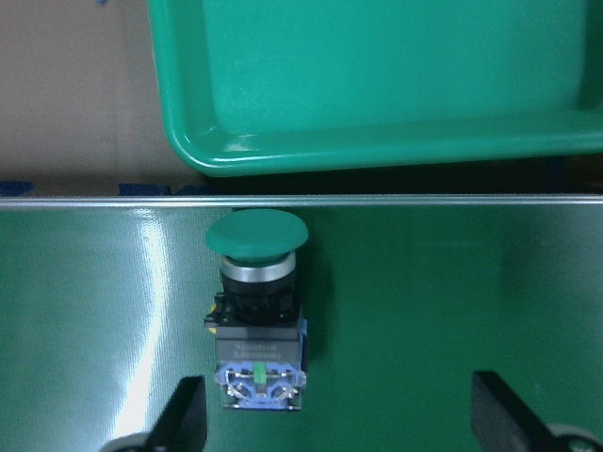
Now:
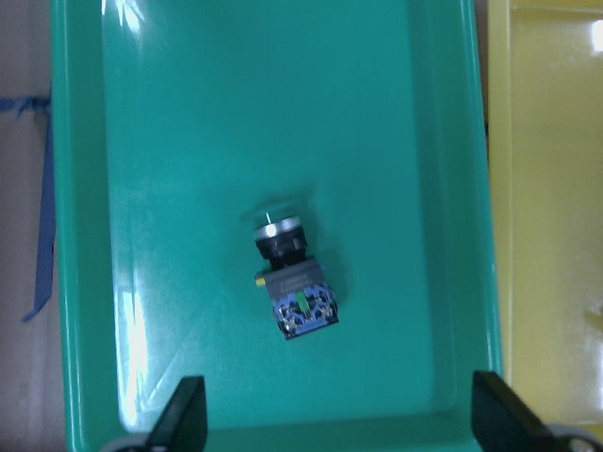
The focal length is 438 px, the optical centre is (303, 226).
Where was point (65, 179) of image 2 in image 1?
out of view
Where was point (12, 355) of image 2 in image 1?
[92, 45]
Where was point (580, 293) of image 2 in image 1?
out of view
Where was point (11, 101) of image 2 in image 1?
out of view
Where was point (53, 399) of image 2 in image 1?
[140, 95]
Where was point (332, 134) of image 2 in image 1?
out of view
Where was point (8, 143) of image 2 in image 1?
out of view
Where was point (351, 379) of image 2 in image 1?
[478, 70]
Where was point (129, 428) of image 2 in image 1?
[224, 127]
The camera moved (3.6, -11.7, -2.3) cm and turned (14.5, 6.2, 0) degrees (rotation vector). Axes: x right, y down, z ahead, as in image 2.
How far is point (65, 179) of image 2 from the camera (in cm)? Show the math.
In image 1: out of view, so can't triangulate
Depth by eye ≈ 24.8 cm
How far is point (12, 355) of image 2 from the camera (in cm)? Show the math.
In image 1: (92, 45)
Lens distortion: small
Without the rotation = (92, 45) rotated by (-14.5, -6.2, 0) degrees = (48, 158)
Parallax in y = 158 - 355 = -197 px
Pixels from centre = 158 - 226 = -68 px
Depth = (focal length * move down - pixels from centre * move ahead) / parallax = (438 * (-11.7) - (-68) * (-2.3)) / (-197) = (-5124.6 - 156.4) / (-197) = -5281 / (-197) = 26.8 cm
